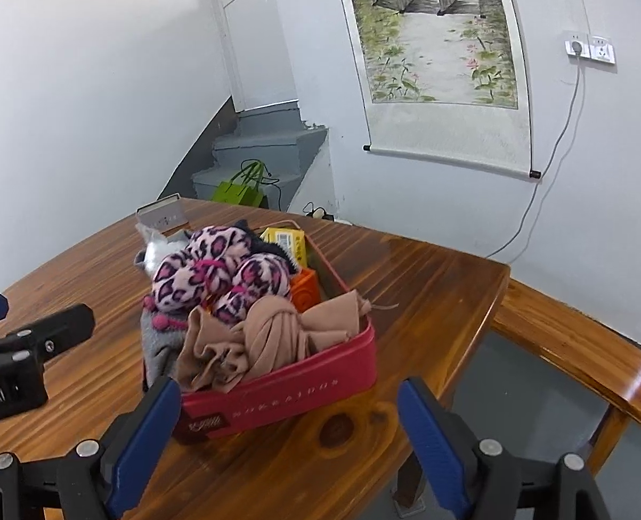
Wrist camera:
* **the spot at <496, 245>–the pink leopard plush toy located at <215, 276> distance (cm):** 120.0
* **the beige knotted cloth located at <263, 340>–the red basket located at <295, 388> distance (cm):** 4.5
* **the orange block located at <306, 295>–the spot at <436, 334> distance (cm):** 12.7
* **the spot at <75, 392>–the spot at <94, 204> distance (cm):** 186.4
* **the spot at <195, 64>–the spot at <321, 430> distance (cm):** 235.6
* **lens-to-orange block located at <306, 295> distance (cm):** 29.8
* **the red basket located at <295, 388> camera distance (cm):** 21.1
